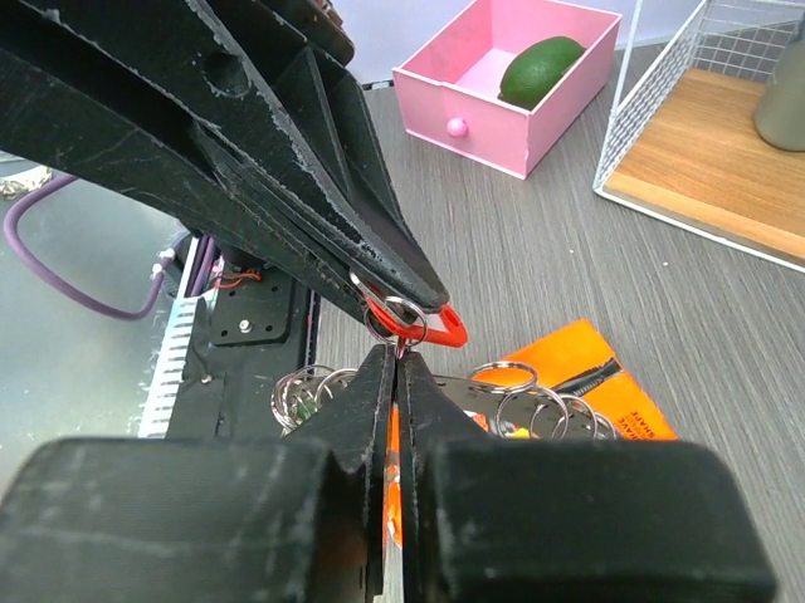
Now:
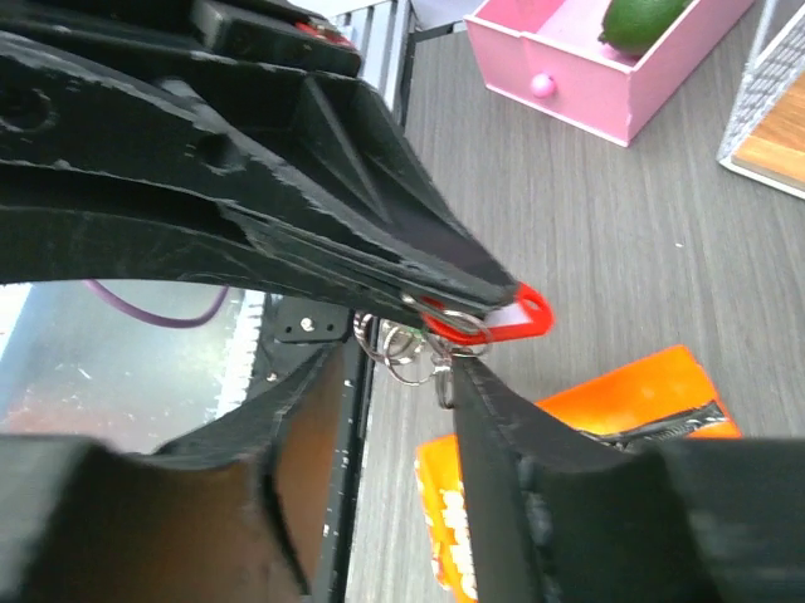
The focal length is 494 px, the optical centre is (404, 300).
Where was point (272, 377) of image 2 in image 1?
[207, 379]
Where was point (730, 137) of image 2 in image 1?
[600, 172]
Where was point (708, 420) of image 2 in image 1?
[610, 374]
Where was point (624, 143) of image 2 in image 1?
[522, 177]
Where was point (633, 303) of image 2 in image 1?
[541, 295]
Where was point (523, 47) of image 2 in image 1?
[442, 94]
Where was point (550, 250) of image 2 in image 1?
[470, 257]
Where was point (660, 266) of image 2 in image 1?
[559, 267]
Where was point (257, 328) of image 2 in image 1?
[187, 335]
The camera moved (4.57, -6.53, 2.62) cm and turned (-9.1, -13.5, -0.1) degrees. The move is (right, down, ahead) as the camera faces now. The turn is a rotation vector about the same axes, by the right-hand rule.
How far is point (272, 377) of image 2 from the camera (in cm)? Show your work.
Same point in image 1: (207, 379)
Lens distortion: small
Without the rotation = (207, 379) rotated by (9.1, 13.5, 0.1) degrees = (334, 297)
Parallax in y = 297 - 377 = -80 px
Pixels from centre = 297 - 300 = -3 px
Depth = (focal length × move down - pixels from centre × move ahead) / parallax = (494 × (-6.53) - (-3) × 2.62) / (-80) = (-3225.82 - (-7.86)) / (-80) = -3217.96 / (-80) = 40.2 cm
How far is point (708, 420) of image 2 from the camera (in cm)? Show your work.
Same point in image 1: (610, 374)
Lens distortion: small
Without the rotation = (610, 374) rotated by (9.1, 13.5, 0.1) degrees = (761, 300)
Parallax in y = 300 - 420 = -120 px
Pixels from centre = 300 - 300 = 0 px
Depth = (focal length × move down - pixels from centre × move ahead) / parallax = (494 × (-6.53) - 0 × 2.62) / (-120) = (-3225.82 - 0) / (-120) = -3225.82 / (-120) = 26.9 cm
